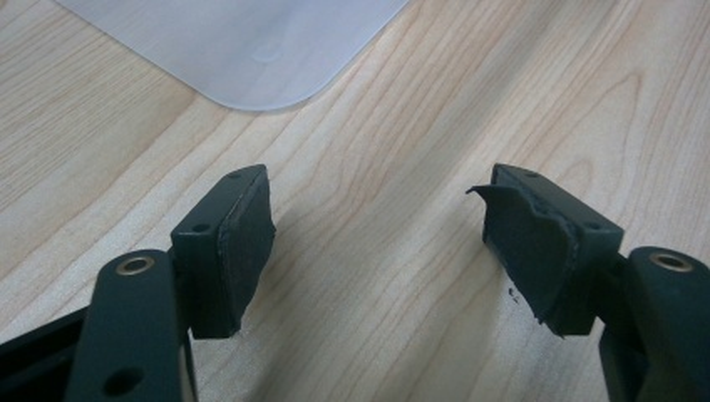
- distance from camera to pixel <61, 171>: 12 cm
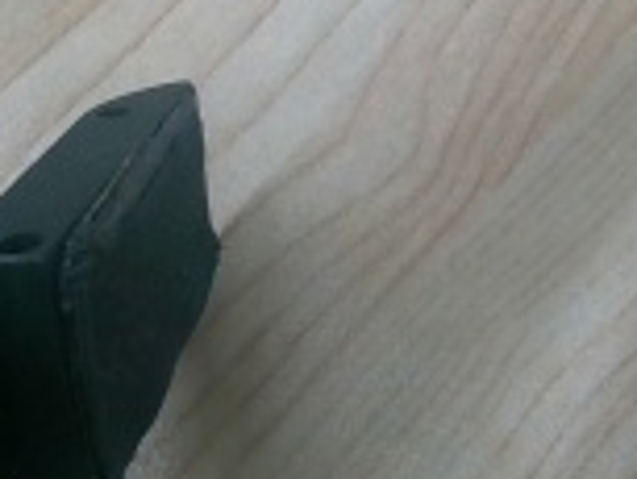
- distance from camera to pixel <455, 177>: 11 cm
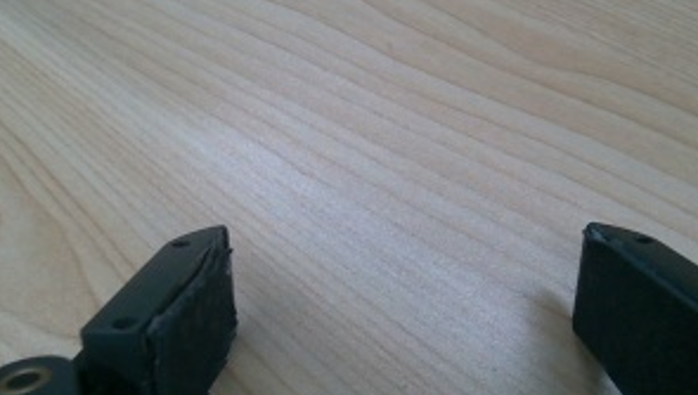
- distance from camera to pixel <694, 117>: 13 cm
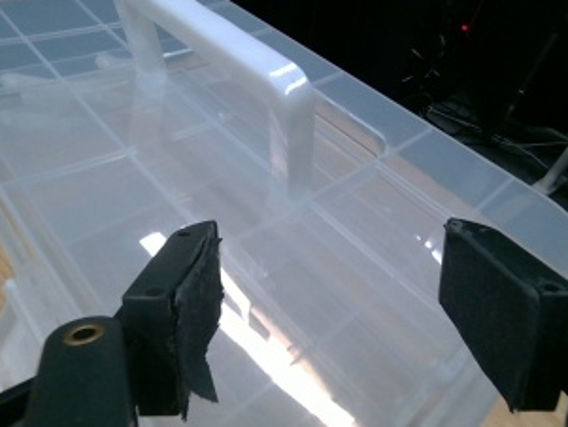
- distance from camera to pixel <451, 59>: 180 cm
